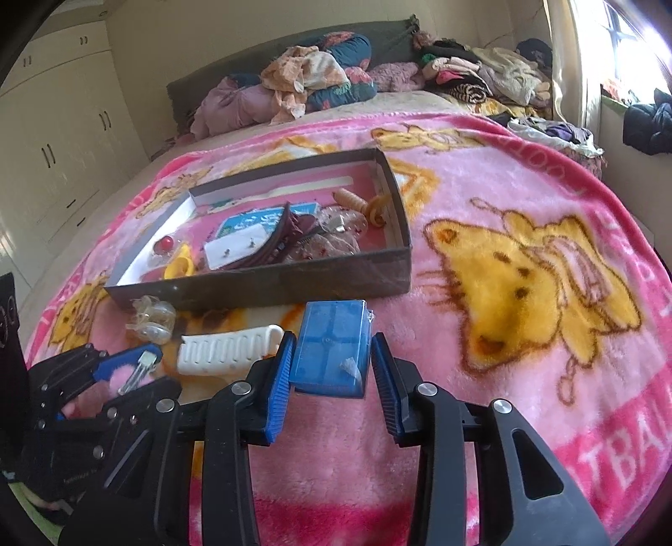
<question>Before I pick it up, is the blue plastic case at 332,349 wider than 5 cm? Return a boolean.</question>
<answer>false</answer>
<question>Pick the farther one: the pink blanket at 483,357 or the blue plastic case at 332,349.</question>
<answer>the pink blanket</answer>
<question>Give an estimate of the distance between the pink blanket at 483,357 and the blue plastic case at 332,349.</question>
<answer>9.3 cm</answer>
